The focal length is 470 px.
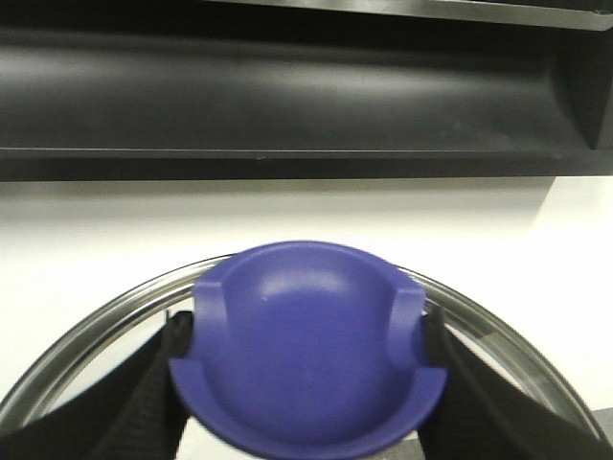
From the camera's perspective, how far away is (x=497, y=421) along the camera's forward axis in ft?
0.242

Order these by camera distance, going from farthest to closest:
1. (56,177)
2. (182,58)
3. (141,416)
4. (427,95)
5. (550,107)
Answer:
1. (550,107)
2. (427,95)
3. (182,58)
4. (56,177)
5. (141,416)

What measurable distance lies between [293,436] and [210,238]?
1.082 feet

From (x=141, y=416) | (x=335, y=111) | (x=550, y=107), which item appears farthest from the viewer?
(x=550, y=107)

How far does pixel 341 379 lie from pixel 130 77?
11.59 inches

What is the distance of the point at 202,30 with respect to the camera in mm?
348

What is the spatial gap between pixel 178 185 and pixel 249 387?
1.036 ft

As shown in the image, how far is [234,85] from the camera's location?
35.3 cm

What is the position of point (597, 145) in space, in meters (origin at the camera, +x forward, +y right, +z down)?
(0.405, 0.246, -0.056)

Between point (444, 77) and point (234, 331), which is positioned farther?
point (444, 77)

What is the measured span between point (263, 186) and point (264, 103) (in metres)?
0.085

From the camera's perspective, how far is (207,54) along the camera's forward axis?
35.0 cm

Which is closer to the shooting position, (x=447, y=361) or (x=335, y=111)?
(x=447, y=361)

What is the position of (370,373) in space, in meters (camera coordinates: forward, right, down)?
(0.108, 0.014, 0.037)

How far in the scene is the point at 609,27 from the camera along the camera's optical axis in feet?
1.242

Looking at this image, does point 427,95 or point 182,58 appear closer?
point 182,58

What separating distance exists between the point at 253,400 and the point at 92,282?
0.342m

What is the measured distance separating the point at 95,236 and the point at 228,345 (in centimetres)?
32.2

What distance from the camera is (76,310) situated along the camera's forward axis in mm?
399

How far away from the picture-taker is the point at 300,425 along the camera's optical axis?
9.8 centimetres

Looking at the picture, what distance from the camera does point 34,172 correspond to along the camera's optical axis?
0.308 meters

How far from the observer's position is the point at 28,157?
0.301 meters

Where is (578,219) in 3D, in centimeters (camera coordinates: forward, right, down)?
(50.5, 28.8, 0.9)
